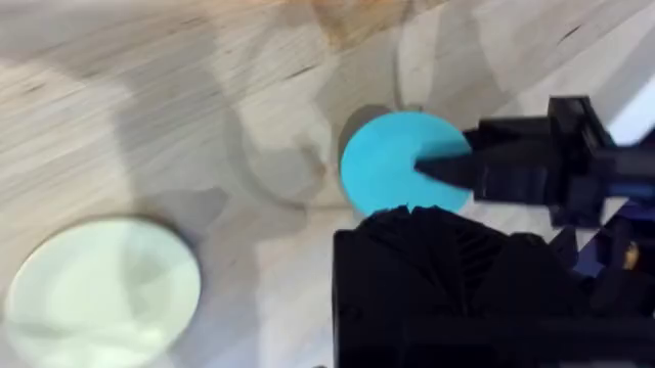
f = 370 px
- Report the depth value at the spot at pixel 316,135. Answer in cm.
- 32.2cm.
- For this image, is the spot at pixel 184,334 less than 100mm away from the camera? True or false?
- False.
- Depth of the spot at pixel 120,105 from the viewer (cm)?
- 24.2cm.
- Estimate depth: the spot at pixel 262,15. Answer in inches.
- 10.9in.
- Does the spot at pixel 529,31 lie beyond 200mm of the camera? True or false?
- True.
